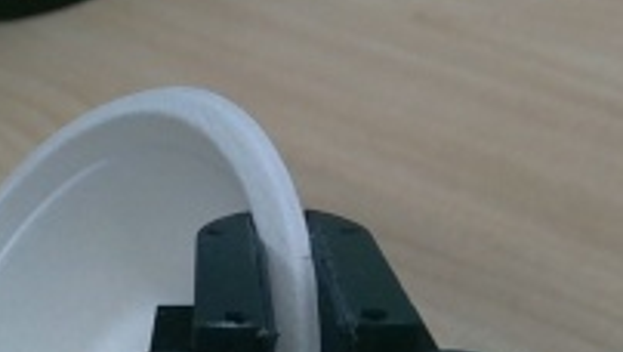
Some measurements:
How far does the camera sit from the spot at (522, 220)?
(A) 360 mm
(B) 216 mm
B
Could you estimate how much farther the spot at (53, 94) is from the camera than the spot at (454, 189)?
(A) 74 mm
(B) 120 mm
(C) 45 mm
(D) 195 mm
C
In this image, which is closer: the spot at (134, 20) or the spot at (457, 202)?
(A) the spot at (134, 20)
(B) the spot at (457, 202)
B
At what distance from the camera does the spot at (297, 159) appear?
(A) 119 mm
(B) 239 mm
B
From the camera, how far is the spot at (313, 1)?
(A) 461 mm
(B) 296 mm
B
